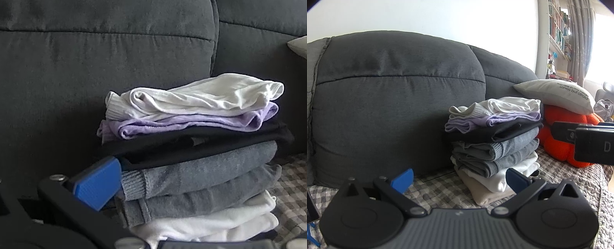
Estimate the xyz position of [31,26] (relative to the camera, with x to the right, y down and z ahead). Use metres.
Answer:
(-0.203, -0.149, 0.426)

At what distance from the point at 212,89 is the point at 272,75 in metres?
0.27

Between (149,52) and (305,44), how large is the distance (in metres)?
0.32

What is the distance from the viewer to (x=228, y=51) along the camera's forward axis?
540mm

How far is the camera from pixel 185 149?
0.28 metres

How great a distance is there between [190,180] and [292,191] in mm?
274

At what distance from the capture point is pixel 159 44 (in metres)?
0.47

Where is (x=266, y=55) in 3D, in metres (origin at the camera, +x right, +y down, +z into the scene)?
(0.226, -0.137, 0.550)

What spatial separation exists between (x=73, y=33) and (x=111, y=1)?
83 mm

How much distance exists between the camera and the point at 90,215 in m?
0.08

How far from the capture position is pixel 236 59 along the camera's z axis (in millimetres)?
540

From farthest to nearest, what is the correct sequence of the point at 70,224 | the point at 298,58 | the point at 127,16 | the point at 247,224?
the point at 298,58 > the point at 127,16 > the point at 247,224 > the point at 70,224

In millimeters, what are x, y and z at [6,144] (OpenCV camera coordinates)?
(-219, 34, 393)

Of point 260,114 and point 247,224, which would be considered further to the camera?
point 247,224

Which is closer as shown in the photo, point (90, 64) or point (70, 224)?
point (70, 224)

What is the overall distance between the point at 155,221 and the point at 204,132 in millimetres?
108

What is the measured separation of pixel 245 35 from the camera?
551mm

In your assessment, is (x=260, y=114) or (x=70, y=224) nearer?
(x=70, y=224)

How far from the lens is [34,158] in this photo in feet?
1.33

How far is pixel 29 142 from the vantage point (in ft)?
1.32

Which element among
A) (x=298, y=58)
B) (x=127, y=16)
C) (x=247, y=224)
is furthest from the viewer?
(x=298, y=58)

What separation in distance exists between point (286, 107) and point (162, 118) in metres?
0.36

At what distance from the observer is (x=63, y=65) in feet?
1.38
